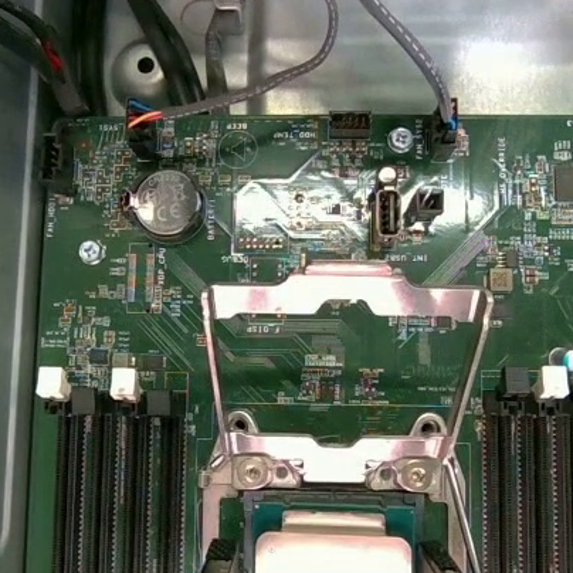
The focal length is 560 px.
The span of the coin battery at (x=168, y=202) from edge to edge is 0.023m.
In camera coordinates, the hinge at (x=331, y=473) has a depth of 0.158m.
